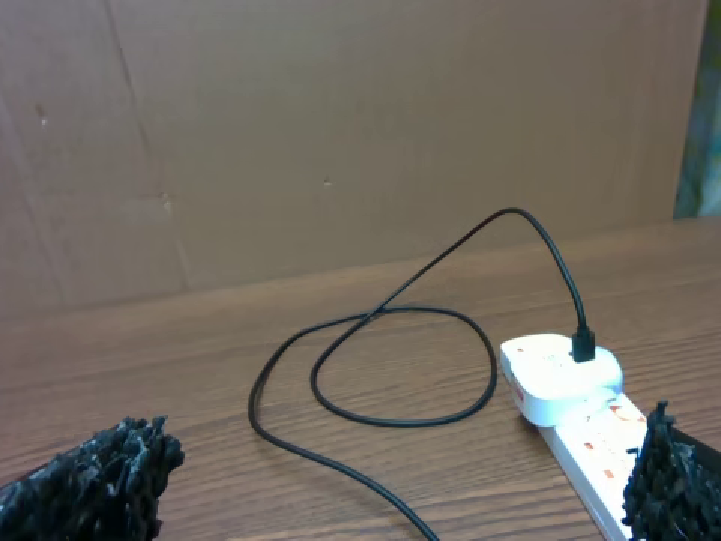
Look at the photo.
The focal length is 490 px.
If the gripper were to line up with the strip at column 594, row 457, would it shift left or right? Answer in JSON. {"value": "right"}
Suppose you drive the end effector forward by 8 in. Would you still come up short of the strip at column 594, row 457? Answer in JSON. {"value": false}
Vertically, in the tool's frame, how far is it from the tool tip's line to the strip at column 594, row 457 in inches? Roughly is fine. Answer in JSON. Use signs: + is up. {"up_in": -6}
